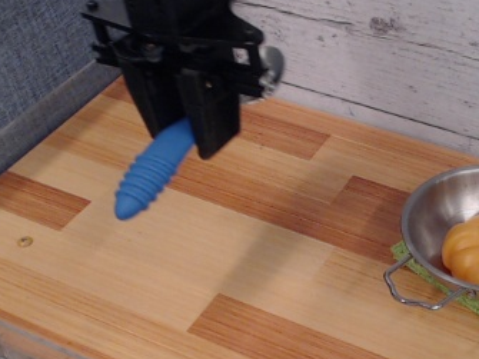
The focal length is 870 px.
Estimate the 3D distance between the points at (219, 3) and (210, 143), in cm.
6.5
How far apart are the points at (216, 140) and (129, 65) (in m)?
0.05
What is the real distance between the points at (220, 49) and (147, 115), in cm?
5.7
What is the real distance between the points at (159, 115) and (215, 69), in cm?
4.8
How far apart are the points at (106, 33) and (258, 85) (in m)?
0.09
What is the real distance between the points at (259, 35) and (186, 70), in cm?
4.0
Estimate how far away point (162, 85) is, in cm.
42.3
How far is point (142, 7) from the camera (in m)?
0.38
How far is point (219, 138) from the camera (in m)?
0.43
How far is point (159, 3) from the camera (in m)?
0.38
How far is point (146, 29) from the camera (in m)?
0.39
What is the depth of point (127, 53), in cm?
40.9
